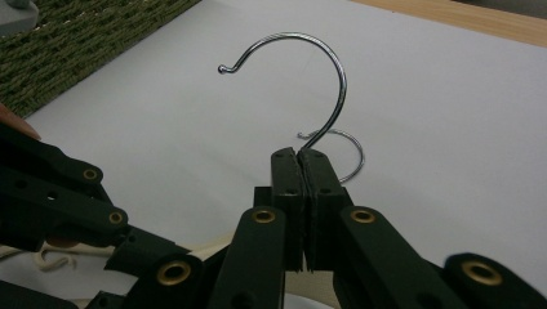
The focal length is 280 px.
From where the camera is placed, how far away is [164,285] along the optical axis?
0.169ft

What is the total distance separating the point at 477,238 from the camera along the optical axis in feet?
0.543

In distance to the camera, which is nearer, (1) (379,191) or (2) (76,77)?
(1) (379,191)

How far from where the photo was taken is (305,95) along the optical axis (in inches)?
9.63

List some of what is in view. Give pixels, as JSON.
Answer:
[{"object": "metal hook", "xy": [343, 83]}]

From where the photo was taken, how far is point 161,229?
0.183 metres

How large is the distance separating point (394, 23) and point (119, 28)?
0.286 metres

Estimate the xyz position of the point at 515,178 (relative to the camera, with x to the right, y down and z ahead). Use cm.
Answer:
(16.2, 1.6, 18.6)

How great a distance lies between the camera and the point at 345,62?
0.266 m

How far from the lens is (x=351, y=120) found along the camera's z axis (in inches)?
8.86

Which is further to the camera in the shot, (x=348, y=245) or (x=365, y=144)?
(x=365, y=144)

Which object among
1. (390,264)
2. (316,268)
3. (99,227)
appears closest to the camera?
(390,264)

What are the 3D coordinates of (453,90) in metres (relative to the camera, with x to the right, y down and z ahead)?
(0.153, -0.054, 0.236)

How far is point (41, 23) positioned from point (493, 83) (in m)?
0.383

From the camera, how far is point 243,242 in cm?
6.1

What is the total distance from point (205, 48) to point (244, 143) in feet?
0.451

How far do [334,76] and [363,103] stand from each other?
4.1cm

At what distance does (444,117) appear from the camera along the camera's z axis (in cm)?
22.0
